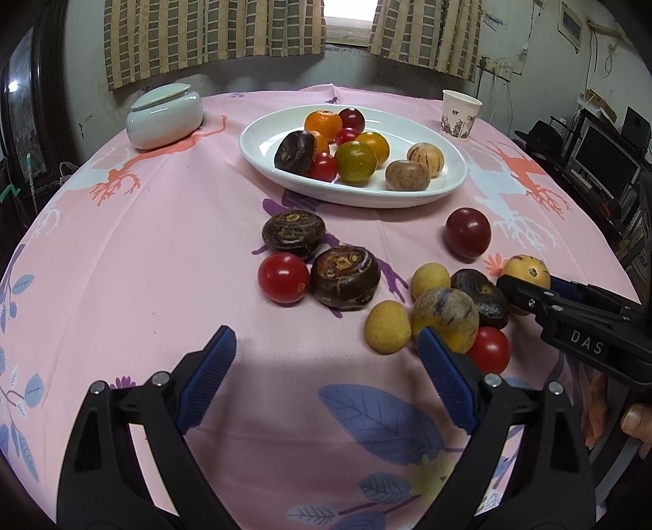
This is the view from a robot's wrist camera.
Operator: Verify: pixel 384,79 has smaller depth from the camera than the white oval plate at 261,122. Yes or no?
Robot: No.
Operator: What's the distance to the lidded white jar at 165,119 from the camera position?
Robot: Its depth is about 26.8 centimetres.
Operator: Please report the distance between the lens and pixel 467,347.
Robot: It's roughly 10.6 centimetres from the lens.
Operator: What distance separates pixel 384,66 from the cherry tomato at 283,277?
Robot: Close to 105.0 centimetres.
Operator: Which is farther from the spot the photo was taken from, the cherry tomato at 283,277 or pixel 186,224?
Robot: Pixel 186,224, by depth.
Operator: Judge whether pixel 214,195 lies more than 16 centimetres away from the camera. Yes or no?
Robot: Yes.
